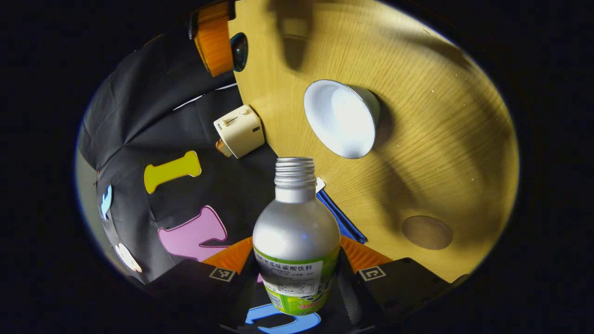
What is the distance between the camera and the surface at <222, 186>?
47.6 cm
Is the surface at <216, 199> farther from the camera than the surface at <382, 232>?
yep
So how much further back is the surface at <233, 158> than the surface at <384, 213>, then?
32.6 cm
For this image, determine the depth of the cream toaster @ <239, 131>.
47.8 cm
Checking: how far is the surface at <373, 178> from my camera right now?
20.4 cm
Compute the depth of the surface at <177, 133> in camera coordinates.
56.2 cm
